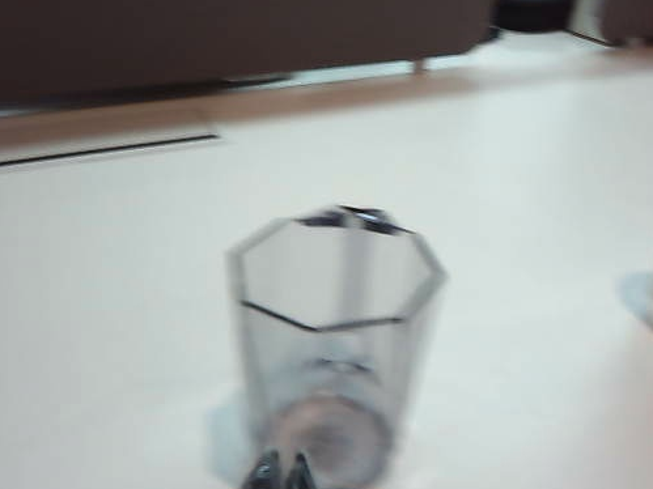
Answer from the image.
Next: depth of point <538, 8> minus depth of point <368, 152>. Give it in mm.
Point <538, 8> is 436 millimetres farther back.
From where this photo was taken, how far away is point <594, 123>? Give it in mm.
About 651 millimetres from the camera.
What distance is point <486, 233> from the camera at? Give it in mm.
Looks like 449 millimetres.
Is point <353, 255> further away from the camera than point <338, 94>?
No
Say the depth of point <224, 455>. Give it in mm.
That's 277 millimetres.
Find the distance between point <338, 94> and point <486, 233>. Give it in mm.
Close to 350 millimetres.
